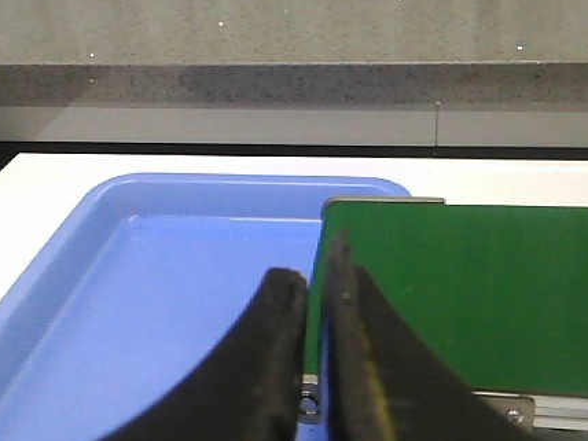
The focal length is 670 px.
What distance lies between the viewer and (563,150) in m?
0.598

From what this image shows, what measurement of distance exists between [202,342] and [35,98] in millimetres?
346

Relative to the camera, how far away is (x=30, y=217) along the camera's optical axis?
0.586 meters

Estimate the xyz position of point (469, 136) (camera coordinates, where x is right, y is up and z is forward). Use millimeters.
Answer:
(160, 76, 605)

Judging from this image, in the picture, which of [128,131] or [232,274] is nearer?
[232,274]

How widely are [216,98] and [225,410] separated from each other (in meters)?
0.572

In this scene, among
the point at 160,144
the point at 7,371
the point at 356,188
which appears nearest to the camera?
the point at 7,371

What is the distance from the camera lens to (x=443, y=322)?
34.8 cm

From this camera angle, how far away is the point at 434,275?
1.239 ft

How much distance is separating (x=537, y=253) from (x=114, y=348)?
10.48 inches

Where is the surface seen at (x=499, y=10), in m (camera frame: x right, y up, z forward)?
(0.209, 0.213, 0.665)

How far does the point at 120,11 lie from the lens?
0.750 meters

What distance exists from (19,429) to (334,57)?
374 millimetres

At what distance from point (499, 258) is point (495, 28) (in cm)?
32.3

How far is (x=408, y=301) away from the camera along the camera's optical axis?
363 mm

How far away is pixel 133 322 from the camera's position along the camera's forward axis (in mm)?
463

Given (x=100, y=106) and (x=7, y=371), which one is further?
(x=100, y=106)

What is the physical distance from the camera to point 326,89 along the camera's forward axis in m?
0.597

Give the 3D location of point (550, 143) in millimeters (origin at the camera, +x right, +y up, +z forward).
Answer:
(230, 69, 595)

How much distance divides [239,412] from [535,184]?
0.544m

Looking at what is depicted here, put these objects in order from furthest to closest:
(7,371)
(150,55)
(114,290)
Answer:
(150,55)
(114,290)
(7,371)

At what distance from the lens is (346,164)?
62.4 centimetres

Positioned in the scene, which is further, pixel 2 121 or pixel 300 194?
pixel 2 121
